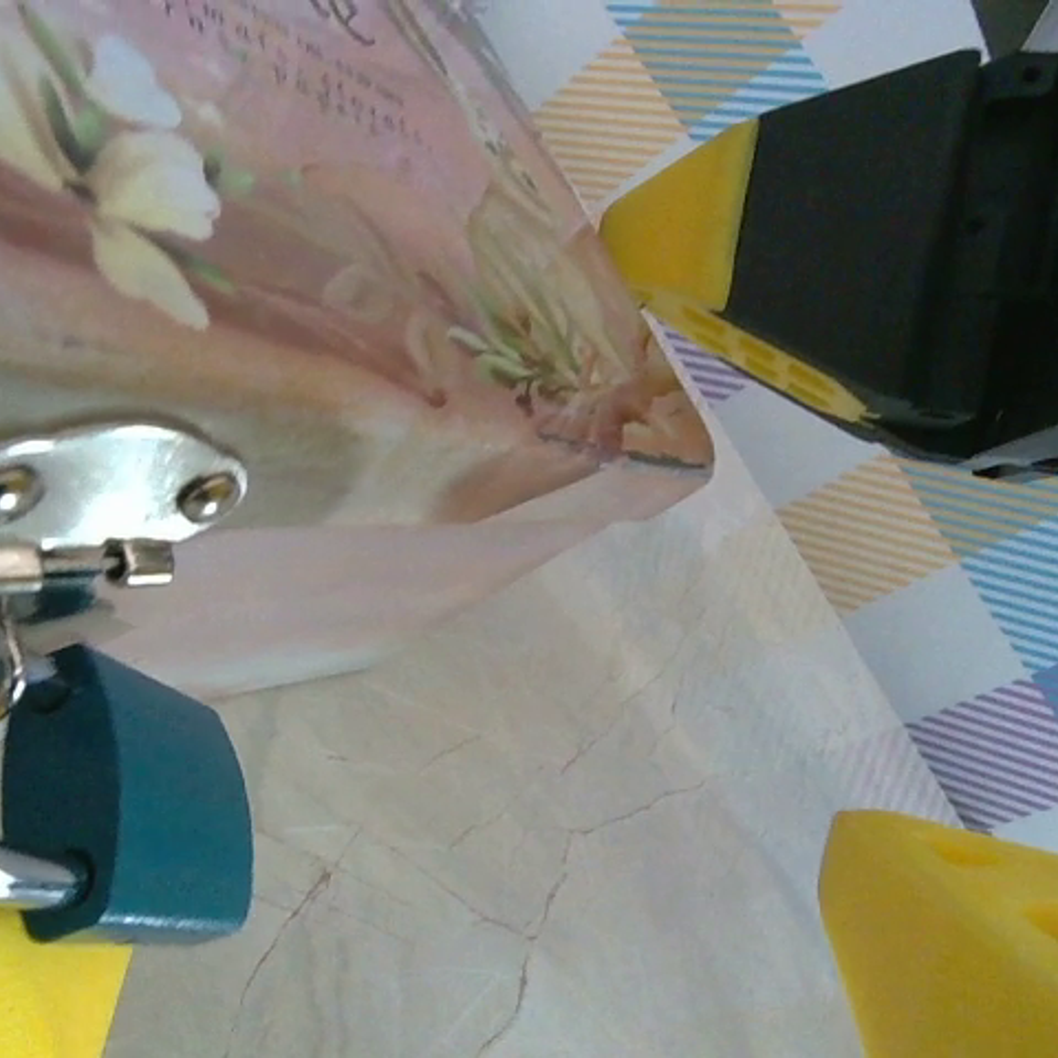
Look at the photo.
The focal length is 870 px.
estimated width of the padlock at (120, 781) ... 2.1 centimeters
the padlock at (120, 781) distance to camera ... 7.0 centimeters
